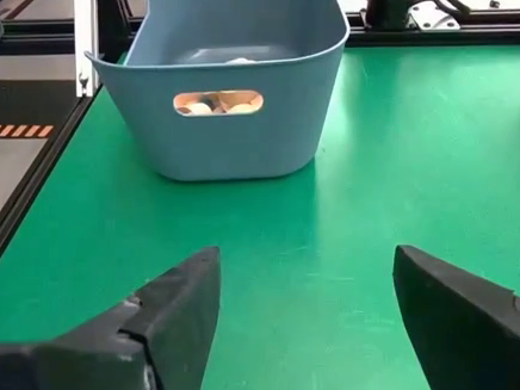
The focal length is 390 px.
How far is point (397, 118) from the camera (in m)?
0.397
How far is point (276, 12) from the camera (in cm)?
45.9
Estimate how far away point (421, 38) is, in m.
0.498
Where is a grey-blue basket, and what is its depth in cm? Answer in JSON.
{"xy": [221, 87], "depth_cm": 25.5}
